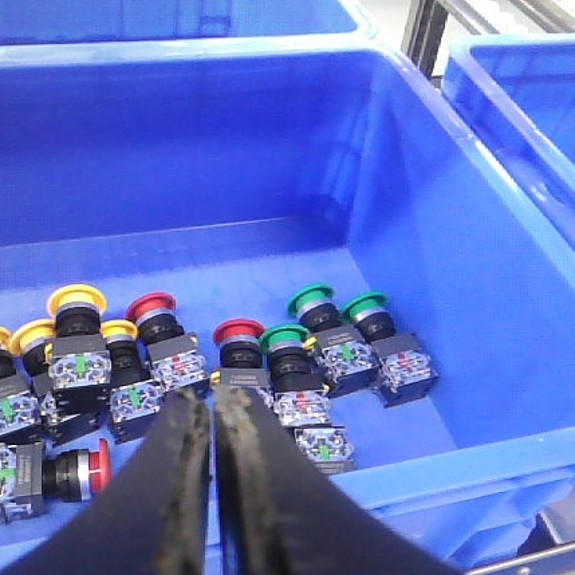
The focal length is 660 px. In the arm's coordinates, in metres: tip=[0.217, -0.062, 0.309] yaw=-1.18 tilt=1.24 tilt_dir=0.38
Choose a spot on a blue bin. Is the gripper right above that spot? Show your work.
Blue bin: at (231, 172)
Spot straight below the gripper: (207, 472)
Offset right in the image ≈ 0.029 m
Offset up in the image ≈ 0.393 m
Image right, in the arm's axes = (cos(yaw), sin(yaw)) = (cos(-1.18), sin(-1.18)) = (0.381, -0.925)
Image up, in the arm's axes = (-sin(yaw), cos(yaw)) = (0.925, 0.381)
Move = offset right × image right + offset up × image up = 0.029 × (0.381, -0.925) + 0.393 × (0.925, 0.381) = (0.375, 0.123) m
New position = tip + move = (0.217, -0.062) + (0.375, 0.123) = (0.592, 0.061) m
Length of the move = √(0.375² + 0.123²) = 0.395 m
Lined up (within 0.02 m)? 0.395 ≥ 0.02, so no
